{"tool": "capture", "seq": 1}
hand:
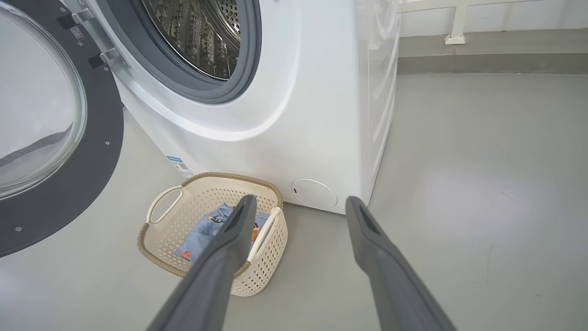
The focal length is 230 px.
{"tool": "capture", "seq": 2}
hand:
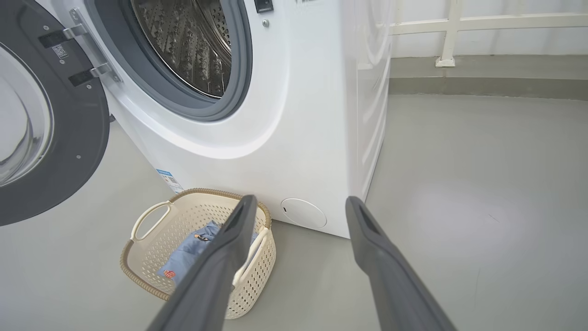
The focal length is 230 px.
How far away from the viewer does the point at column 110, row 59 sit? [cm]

42.7cm

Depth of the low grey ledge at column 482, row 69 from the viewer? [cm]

83.2cm

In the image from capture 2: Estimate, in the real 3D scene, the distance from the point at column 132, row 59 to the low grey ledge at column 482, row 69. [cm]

110.5cm

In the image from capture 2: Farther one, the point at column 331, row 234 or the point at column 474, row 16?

The point at column 474, row 16

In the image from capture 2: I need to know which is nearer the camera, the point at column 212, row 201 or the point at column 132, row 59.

The point at column 132, row 59

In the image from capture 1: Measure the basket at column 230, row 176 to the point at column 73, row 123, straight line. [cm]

31.0cm

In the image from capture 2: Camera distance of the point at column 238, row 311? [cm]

38.1cm

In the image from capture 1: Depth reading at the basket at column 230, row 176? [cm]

52.1cm

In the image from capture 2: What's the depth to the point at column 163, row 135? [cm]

51.1cm

